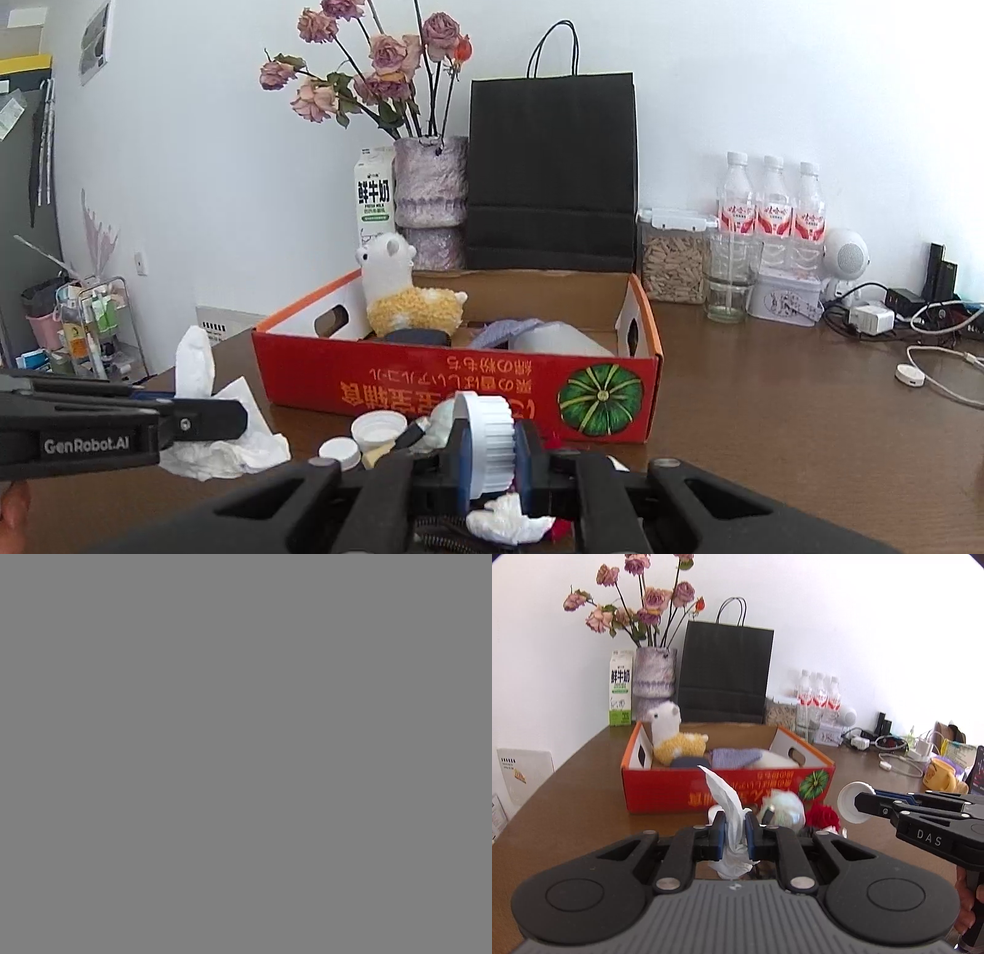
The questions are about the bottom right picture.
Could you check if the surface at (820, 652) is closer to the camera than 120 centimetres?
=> yes
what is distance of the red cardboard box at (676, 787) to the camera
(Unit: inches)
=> Roughly 11.4 inches.
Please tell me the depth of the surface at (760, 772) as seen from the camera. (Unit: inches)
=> Maybe 12.4 inches.
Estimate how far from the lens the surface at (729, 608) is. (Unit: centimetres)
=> The surface at (729, 608) sits about 62.2 centimetres away.
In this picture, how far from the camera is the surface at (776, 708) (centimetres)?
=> The surface at (776, 708) sits about 67.8 centimetres away.
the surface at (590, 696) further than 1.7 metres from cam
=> no
